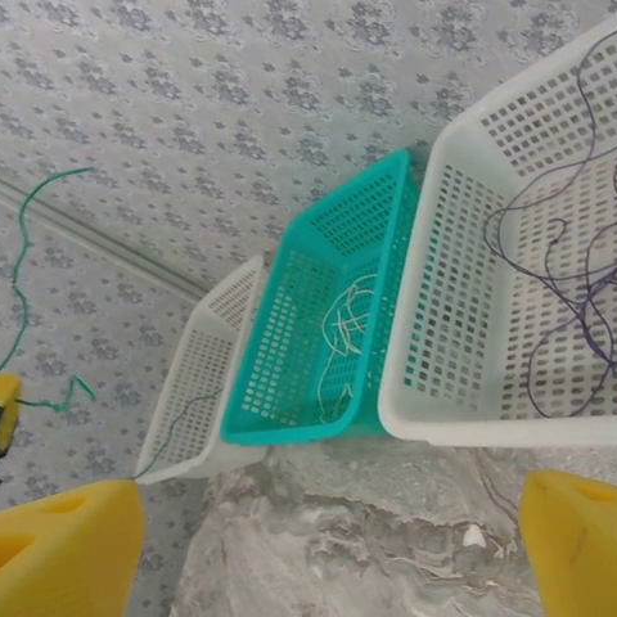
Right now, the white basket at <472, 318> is 410 mm from the gripper tips.
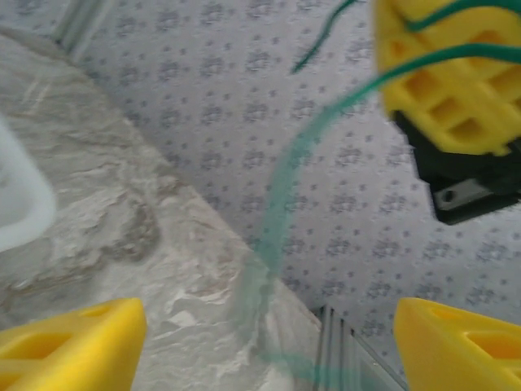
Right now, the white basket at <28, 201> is 190 mm from the gripper tips.
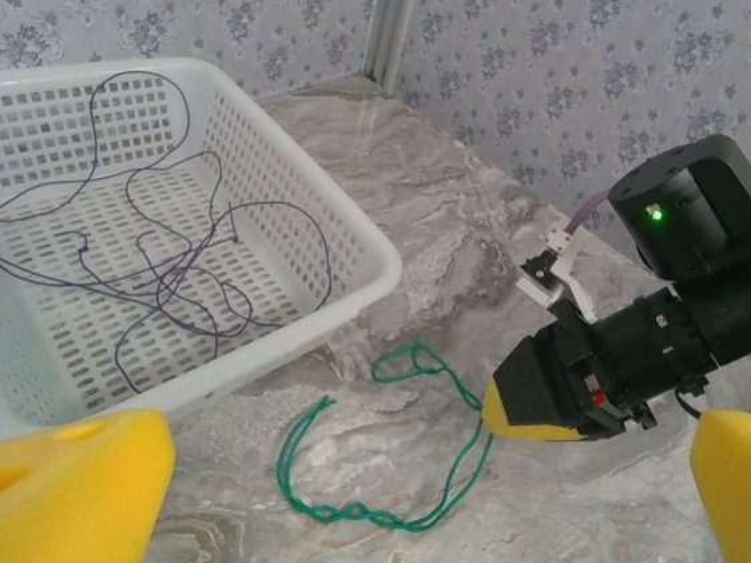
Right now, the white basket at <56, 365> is 386 mm from the gripper tips.
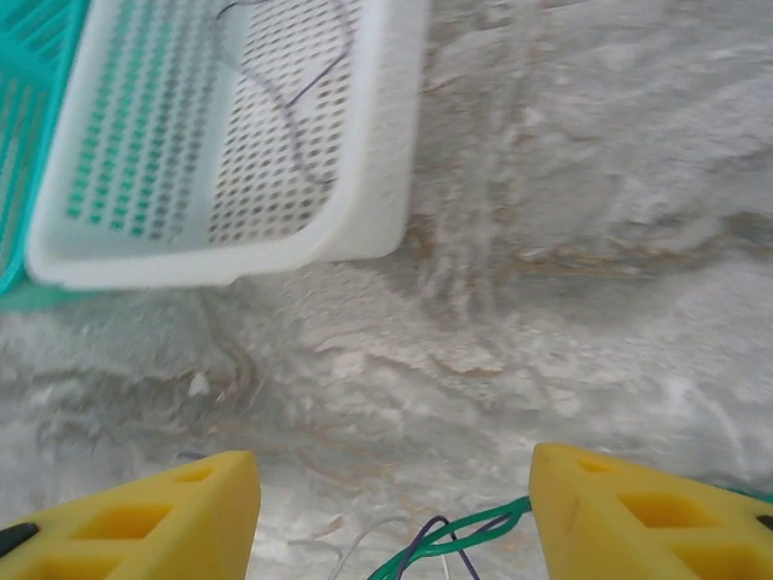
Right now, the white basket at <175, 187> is 326 mm from the gripper tips.
